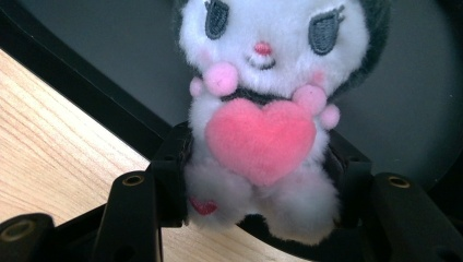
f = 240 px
[request] What vertical direction in the picture is the pink heart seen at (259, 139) from the plush toy, up or down?
[reply] down
[request] Would the pink heart turn out narrow enough for fingers spreading to 5.4cm? Answer yes or no.
[reply] yes
